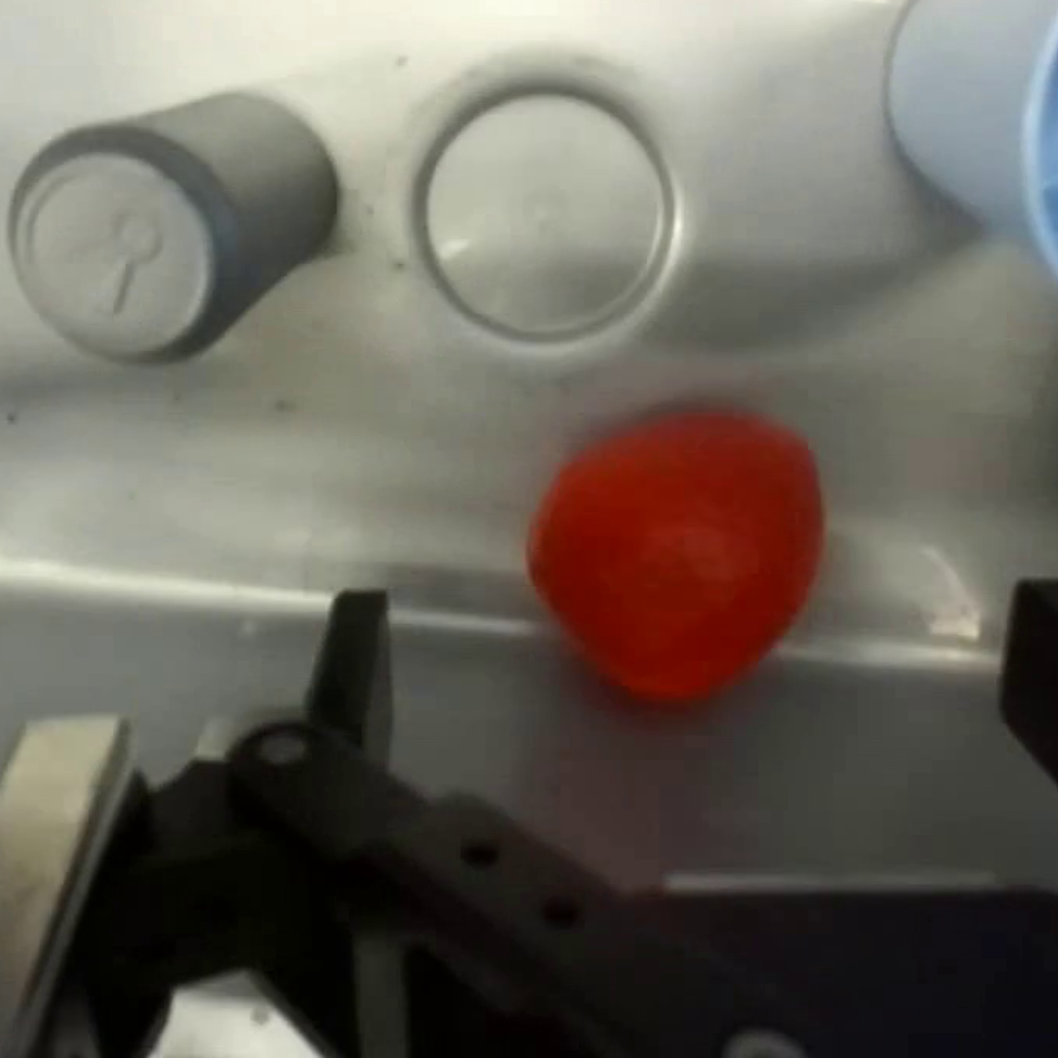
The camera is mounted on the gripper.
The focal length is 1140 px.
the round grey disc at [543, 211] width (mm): 40
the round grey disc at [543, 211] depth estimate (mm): 182
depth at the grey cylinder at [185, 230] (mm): 131
